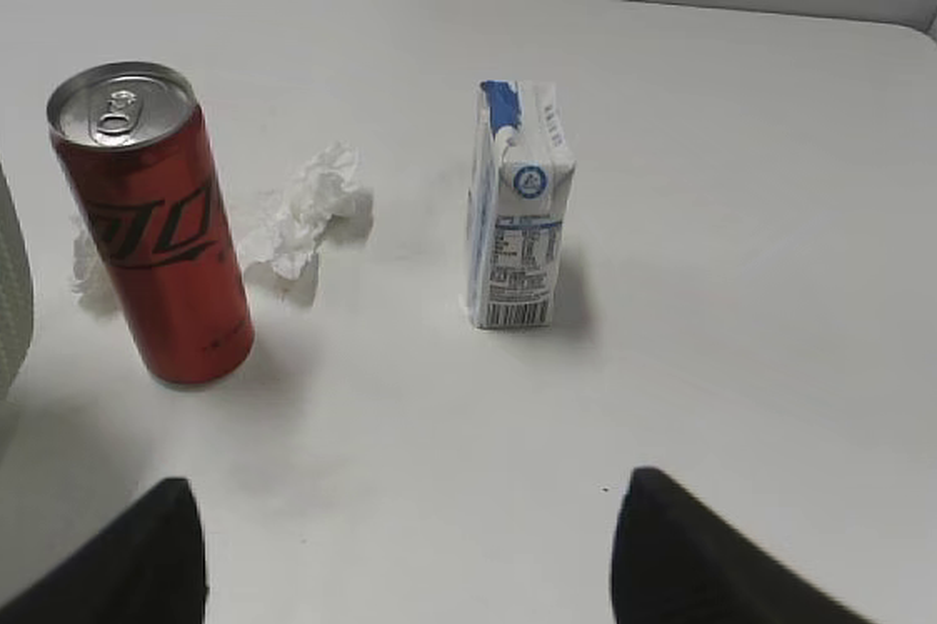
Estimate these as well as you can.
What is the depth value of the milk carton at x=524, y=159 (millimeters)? About 343 mm
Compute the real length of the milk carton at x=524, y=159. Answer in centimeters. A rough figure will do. About 12 cm
